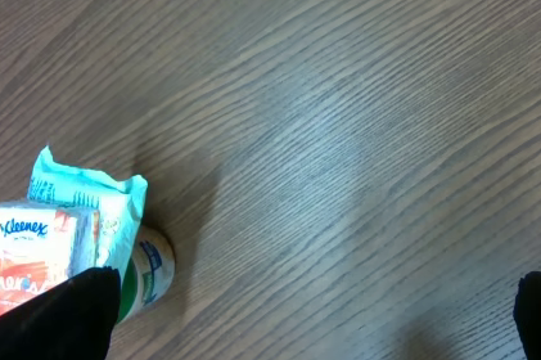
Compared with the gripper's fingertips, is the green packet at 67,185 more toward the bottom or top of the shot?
top
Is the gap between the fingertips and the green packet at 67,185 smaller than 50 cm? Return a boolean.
true
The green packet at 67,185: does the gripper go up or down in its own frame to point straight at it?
down
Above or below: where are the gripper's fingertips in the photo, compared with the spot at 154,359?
above
